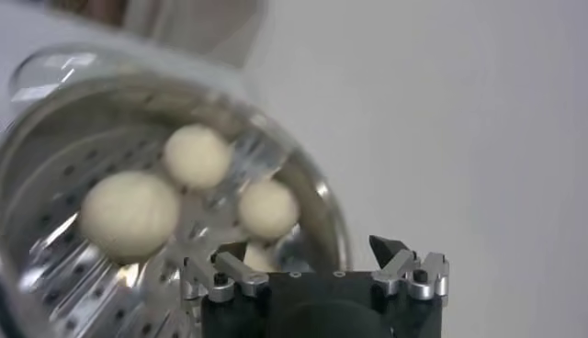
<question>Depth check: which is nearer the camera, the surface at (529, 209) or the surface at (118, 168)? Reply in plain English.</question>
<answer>Looks like the surface at (118, 168).</answer>
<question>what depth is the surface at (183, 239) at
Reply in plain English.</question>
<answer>Roughly 29.7 cm from the viewpoint.</answer>
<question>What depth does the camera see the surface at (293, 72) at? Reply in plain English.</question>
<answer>The surface at (293, 72) sits about 74.0 cm away.</answer>
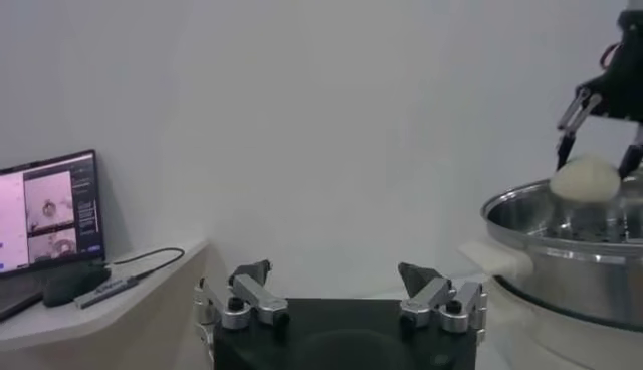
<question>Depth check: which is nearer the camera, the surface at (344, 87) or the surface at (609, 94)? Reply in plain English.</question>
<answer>Looks like the surface at (609, 94).</answer>
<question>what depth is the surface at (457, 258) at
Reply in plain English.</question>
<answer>Roughly 71.0 cm from the viewpoint.</answer>
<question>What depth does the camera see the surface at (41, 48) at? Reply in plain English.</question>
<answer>The surface at (41, 48) sits about 74.6 cm away.</answer>
